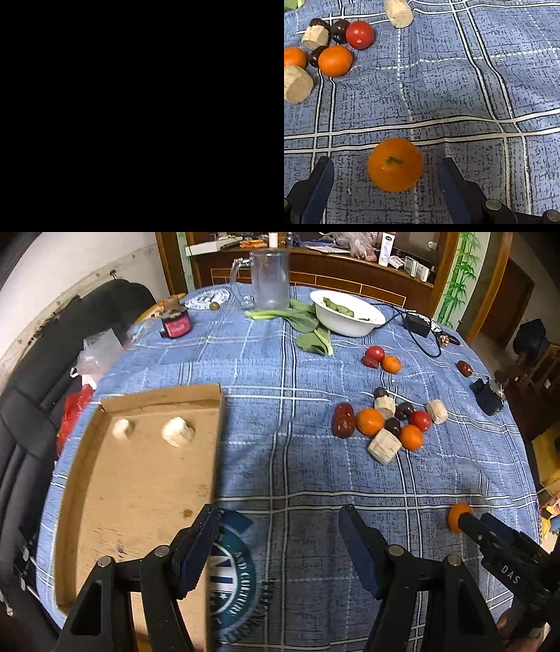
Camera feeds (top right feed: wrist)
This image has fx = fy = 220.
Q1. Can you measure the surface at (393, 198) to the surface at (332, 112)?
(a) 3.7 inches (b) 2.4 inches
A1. a

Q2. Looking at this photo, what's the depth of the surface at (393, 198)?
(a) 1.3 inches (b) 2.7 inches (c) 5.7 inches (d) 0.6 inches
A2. c

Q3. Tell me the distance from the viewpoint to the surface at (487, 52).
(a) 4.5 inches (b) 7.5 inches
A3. b

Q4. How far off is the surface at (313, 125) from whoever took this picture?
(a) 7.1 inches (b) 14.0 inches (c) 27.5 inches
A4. a

